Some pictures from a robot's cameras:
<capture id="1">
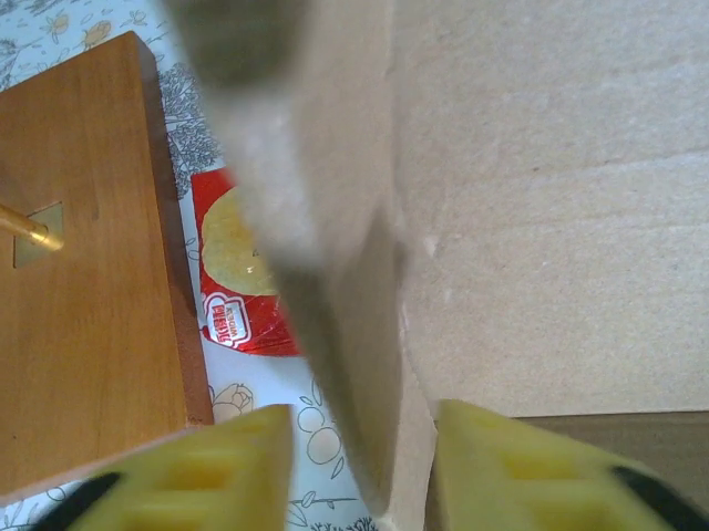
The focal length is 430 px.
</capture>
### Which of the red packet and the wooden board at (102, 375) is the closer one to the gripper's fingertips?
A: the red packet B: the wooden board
A: the red packet

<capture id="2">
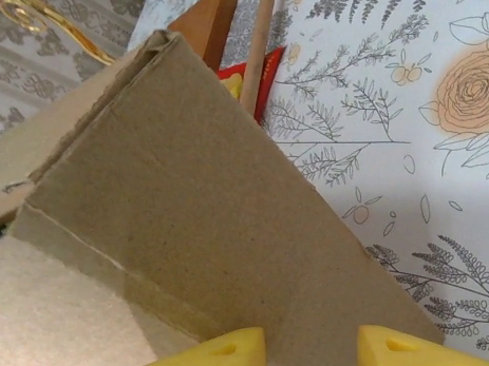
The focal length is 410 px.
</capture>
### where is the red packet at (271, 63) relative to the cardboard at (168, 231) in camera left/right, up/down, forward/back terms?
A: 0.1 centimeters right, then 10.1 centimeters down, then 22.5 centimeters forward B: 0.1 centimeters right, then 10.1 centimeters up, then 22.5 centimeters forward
B: 0.1 centimeters right, then 10.1 centimeters up, then 22.5 centimeters forward

